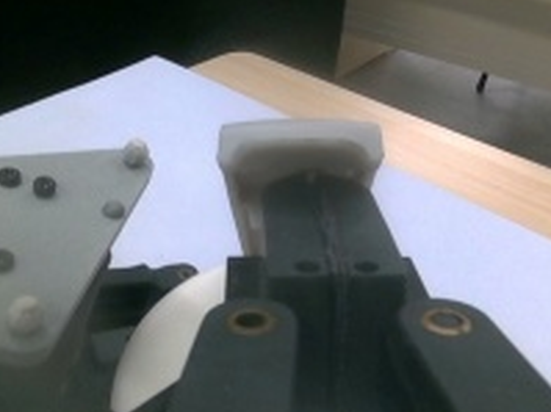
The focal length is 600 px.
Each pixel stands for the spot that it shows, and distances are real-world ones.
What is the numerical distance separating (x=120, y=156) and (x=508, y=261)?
0.25 metres

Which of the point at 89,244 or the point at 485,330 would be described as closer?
the point at 485,330

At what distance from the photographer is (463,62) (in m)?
1.52

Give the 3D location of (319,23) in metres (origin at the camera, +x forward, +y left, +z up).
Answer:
(1.331, -0.098, 0.407)

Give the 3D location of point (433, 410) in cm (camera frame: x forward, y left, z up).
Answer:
(6.1, -1.6, -2.0)

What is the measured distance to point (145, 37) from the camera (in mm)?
933

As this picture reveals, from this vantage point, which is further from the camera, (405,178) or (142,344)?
(405,178)

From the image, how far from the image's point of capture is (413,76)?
2087mm

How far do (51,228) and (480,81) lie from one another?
2117mm

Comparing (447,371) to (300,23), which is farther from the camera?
(300,23)

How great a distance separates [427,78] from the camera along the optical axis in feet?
6.80

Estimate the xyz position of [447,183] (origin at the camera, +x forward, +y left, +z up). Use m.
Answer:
(0.419, -0.118, 0.015)

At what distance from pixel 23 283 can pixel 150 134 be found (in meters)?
0.35

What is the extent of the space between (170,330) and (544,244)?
10.48 inches

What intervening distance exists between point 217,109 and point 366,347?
15.64 inches

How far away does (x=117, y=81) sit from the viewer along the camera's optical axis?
0.51m

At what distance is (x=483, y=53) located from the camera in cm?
147.5

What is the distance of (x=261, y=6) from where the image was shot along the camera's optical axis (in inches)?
44.81

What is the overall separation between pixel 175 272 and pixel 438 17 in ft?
4.80

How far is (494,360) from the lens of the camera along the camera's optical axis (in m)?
0.06

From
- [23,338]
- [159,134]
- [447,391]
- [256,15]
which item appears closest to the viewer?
[447,391]

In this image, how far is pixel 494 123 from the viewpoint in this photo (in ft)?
5.99

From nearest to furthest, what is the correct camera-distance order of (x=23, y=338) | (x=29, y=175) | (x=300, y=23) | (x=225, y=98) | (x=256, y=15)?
(x=23, y=338)
(x=29, y=175)
(x=225, y=98)
(x=256, y=15)
(x=300, y=23)
